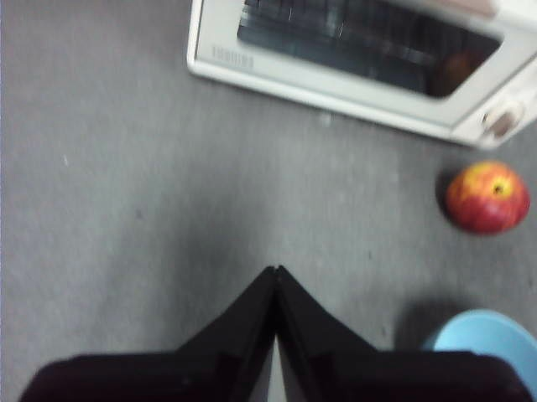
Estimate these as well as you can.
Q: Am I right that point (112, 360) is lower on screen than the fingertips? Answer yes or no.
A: yes
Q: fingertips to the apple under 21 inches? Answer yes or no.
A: yes
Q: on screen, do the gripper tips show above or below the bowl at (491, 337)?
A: above
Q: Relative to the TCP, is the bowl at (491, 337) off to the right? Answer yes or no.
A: yes
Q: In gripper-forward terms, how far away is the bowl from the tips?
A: 6.3 inches
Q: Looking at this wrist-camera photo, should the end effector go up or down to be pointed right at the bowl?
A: down
